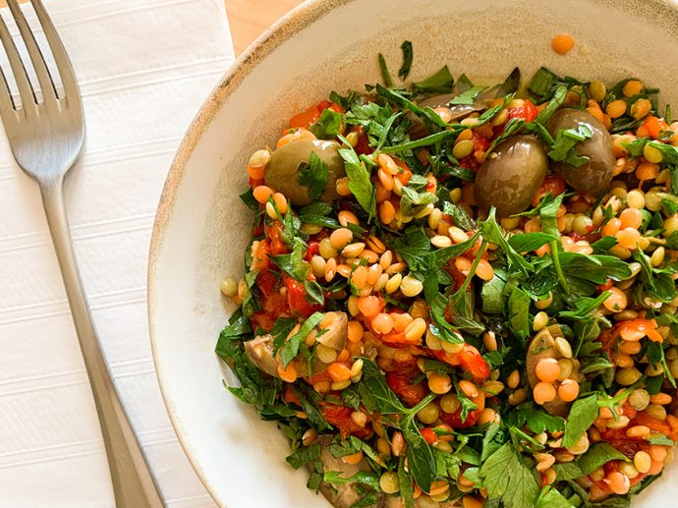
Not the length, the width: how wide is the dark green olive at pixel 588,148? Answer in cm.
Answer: approx. 1.7 cm
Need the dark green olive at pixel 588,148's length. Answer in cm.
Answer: approx. 2.5 cm
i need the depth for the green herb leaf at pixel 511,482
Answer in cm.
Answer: approx. 26.1 cm
